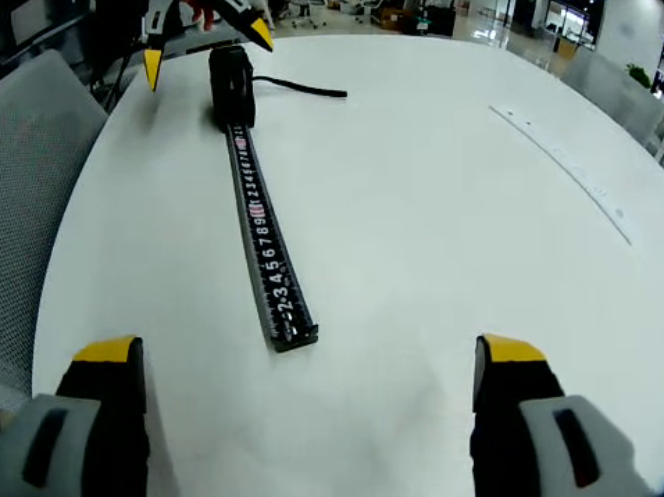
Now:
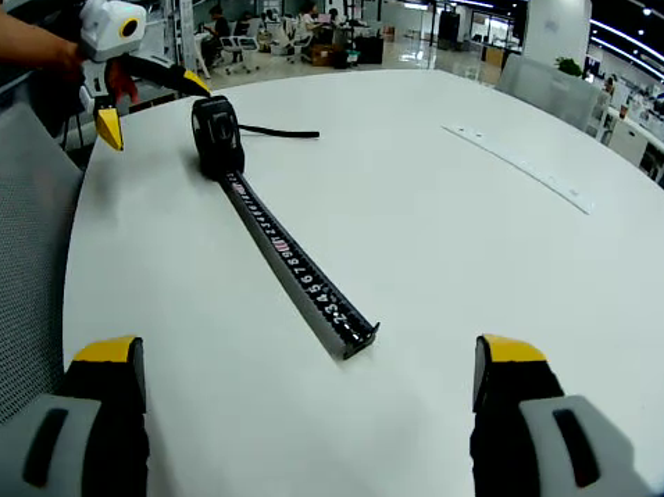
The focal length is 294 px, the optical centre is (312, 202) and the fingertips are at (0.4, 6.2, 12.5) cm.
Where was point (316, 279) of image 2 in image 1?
[277, 255]
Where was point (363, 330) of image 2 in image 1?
[303, 327]
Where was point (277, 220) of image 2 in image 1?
[264, 181]
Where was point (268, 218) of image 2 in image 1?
[257, 178]
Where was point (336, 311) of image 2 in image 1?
[285, 297]
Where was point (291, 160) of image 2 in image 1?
[315, 118]
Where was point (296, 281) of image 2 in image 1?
[255, 253]
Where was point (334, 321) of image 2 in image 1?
[277, 307]
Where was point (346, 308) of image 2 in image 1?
[295, 296]
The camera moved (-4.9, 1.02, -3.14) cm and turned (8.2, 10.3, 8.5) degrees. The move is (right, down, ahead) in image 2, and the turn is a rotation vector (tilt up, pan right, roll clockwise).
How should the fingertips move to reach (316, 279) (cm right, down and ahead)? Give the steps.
In image 1: (277, 255)
Lens distortion: small
Corrected for the turn = (277, 255) rotated by (-8.2, -10.3, -8.5) degrees = (232, 312)
Shift in x = 232 - 316 = -84 px
Pixels from centre = 232 - 312 = -80 px
Depth = (focal length · move right - pixels from centre · move ahead) / shift = (294 · (-4.9) - (-80) · (-3.14)) / (-84) = (-1440.6 - 251.2) / (-84) = -1691.8 / (-84) = 20.1 cm
Right of the camera ≈ 0.2 cm
Down from the camera ≈ 5.4 cm
From the fingertips = (right, down, depth) - fingertips = (0.2, 5.4, 20.1) - (0.4, 6.2, 12.5) = (-0.2, -0.8, 7.6) cm
Between the fingers? no
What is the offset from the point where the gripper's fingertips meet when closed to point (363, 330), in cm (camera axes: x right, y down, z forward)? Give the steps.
In image 1: (303, 327)
Lens distortion: small
Corrected for the turn = (303, 327) rotated by (-8.2, -10.3, -8.5) degrees = (270, 387)
Shift in x = 270 - 363 = -93 px
Pixels from centre = 270 - 312 = -42 px
Depth = (focal length · move right - pixels from centre · move ahead) / shift = (294 · (-4.9) - (-42) · (-3.14)) / (-93) = (-1440.6 - 131.88) / (-93) = -1572.48 / (-93) = 16.9 cm
Right of the camera ≈ 3.2 cm
Down from the camera ≈ 8.0 cm
From the fingertips = (right, down, depth) - fingertips = (3.2, 8.0, 16.9) - (0.4, 6.2, 12.5) = (2.8, 1.8, 4.4) cm
Between the fingers? no
